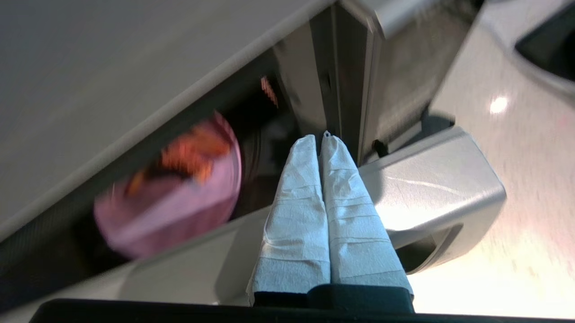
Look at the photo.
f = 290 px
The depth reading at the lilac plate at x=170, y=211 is 35.3 cm.
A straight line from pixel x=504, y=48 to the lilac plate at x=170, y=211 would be 48.5 cm long.
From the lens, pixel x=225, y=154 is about 34.9 cm away.
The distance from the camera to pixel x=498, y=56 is 38.3 cm.
